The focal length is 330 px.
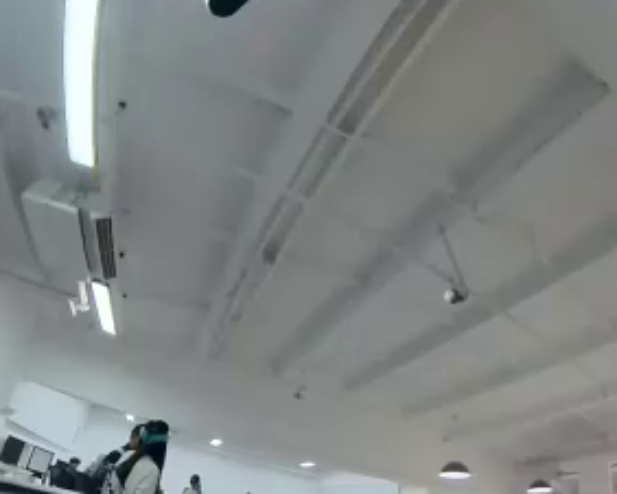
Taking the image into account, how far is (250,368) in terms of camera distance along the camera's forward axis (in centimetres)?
512.6

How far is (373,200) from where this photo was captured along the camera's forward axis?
9.813ft

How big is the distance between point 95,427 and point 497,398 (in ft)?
23.257

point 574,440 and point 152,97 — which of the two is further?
point 574,440

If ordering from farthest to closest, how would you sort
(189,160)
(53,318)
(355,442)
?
(355,442) > (53,318) > (189,160)

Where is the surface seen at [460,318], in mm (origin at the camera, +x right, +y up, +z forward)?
(1888, -796, 3821)

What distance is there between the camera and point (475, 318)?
3.661 m

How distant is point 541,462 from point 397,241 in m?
6.395

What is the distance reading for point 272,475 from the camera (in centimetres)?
459.3

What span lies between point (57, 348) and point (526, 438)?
29.014ft

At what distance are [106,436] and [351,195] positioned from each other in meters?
5.594

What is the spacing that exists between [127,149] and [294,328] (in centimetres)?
296.3

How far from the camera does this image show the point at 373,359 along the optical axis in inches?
187.77

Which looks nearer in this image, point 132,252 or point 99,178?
point 99,178

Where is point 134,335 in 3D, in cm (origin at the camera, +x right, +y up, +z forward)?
(-274.8, -125.4, 469.8)

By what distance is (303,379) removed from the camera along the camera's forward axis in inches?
208.24

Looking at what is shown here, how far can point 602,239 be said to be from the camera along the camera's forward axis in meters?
2.711

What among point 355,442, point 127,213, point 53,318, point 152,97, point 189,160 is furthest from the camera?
point 355,442

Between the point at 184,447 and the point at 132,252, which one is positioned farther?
the point at 184,447

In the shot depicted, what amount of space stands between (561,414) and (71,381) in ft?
25.554

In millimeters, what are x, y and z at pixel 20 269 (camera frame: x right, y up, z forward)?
(-3741, -32, 3598)

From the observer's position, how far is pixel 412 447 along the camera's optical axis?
5327mm

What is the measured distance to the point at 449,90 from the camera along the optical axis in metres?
2.284
